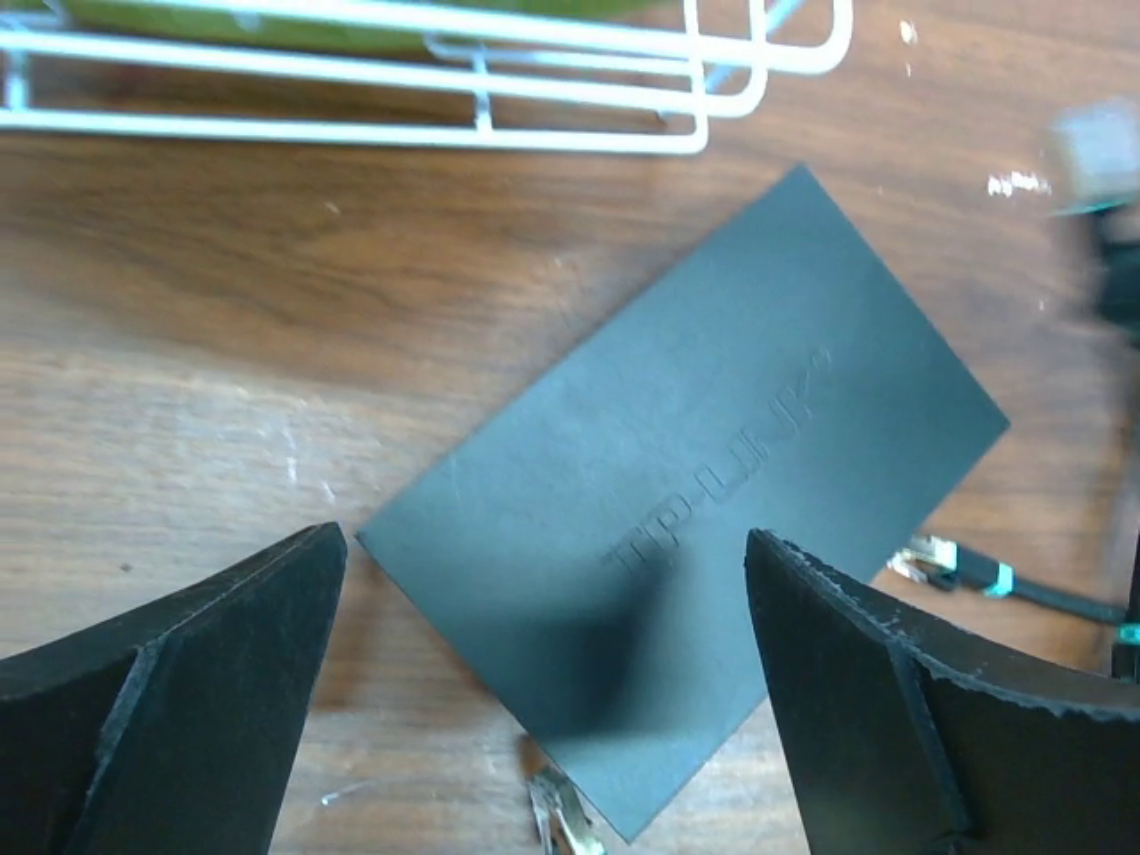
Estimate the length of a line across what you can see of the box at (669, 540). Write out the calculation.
Real size ≈ 15.6 cm
Endpoints: (490, 689), (930, 325)
Size in pixels = √((930 - 490)² + (689 - 325)²) = 571 px
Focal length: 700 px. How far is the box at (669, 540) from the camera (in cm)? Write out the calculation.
Depth = focal length × real size / size in pixels = 700 × 15.6 / 571 = 19.1 cm
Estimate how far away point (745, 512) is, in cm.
18.0
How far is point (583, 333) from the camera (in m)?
0.203
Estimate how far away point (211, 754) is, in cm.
9.4
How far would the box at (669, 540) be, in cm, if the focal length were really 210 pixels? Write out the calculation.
Depth = focal length × real size / size in pixels = 210 × 15.6 / 571 = 5.7 cm
